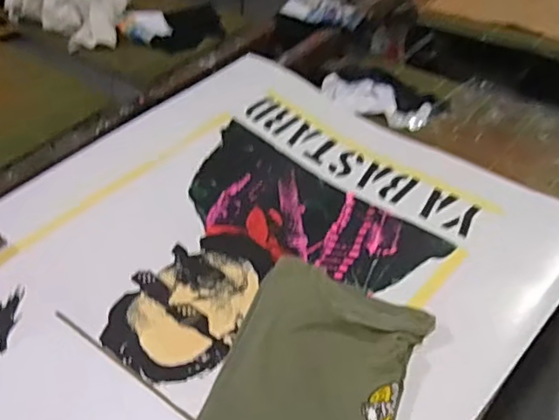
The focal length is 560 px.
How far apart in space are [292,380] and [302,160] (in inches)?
19.44

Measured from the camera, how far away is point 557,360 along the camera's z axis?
1.682 metres

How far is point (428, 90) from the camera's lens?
3.996 ft

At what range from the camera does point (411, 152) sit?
43.50 inches

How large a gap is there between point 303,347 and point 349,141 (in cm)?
52.3

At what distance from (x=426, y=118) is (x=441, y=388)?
56.7cm

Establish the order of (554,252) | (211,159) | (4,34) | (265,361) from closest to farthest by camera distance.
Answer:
(265,361)
(554,252)
(211,159)
(4,34)

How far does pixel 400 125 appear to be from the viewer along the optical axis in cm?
116.7

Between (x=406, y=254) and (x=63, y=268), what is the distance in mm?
527

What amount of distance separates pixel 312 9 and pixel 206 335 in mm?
964

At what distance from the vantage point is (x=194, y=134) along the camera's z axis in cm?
107.8

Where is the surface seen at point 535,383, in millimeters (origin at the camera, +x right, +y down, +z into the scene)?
(707, 493, 1649)

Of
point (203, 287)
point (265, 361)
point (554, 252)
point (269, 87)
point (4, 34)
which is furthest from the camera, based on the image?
point (4, 34)

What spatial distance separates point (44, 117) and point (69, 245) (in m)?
0.662

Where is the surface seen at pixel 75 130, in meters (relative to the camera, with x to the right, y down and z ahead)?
(-0.402, -0.155, 1.079)

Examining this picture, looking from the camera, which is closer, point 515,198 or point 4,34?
point 515,198

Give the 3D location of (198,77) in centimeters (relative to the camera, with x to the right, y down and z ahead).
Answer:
(-18.0, -28.1, 123.3)

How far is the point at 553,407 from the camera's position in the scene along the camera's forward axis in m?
1.639

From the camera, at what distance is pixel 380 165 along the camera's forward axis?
1.082 m

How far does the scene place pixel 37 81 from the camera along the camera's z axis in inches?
54.11

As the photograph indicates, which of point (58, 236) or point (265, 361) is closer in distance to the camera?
point (265, 361)

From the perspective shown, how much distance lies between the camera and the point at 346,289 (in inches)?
31.19

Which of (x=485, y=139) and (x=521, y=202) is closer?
(x=521, y=202)
